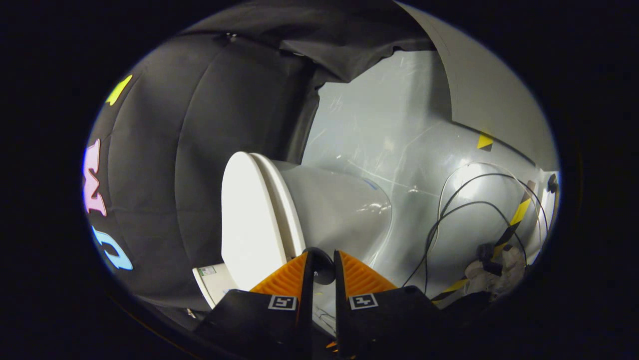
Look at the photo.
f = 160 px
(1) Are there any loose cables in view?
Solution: Yes, on the right side.
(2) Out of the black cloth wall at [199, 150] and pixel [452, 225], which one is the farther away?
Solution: The black cloth wall at [199, 150] is the more distant one.
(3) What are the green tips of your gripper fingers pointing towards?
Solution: The tips of my gripper fingers are orange, not green, and they point towards the toilet.
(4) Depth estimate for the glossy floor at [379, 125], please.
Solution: 17.1 in from the camera.
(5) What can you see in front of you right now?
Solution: I see a white toilet on a shiny grey floor, with black fabric hung beside it, colourful letter shapes on the left, and cables and striped tape on the right.
